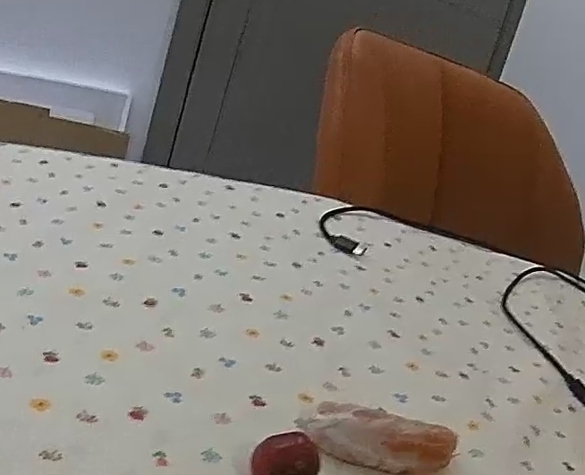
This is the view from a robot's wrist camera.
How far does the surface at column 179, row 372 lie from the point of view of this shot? 0.286 m
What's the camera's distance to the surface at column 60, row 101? 1.618 m
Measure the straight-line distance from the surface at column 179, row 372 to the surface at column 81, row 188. 0.207 m
